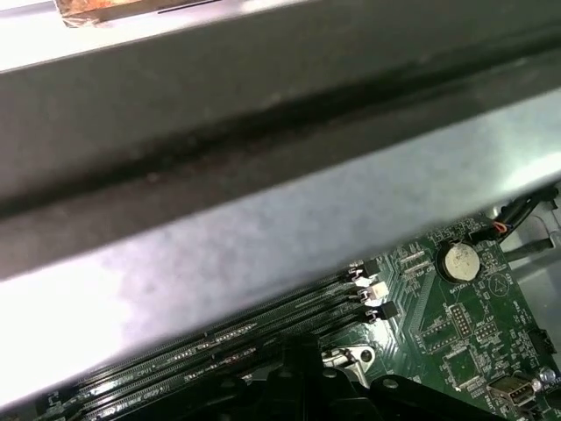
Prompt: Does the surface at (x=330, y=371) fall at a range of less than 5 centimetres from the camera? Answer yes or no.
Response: no

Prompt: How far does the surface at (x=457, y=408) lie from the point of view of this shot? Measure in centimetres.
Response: ~9 centimetres

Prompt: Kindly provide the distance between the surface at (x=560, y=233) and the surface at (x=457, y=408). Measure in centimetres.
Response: ~19 centimetres

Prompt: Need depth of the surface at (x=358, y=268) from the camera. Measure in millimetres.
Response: ~168 millimetres

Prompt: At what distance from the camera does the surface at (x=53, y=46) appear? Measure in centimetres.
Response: ~20 centimetres

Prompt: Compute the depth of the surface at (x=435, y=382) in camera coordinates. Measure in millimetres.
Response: ~173 millimetres

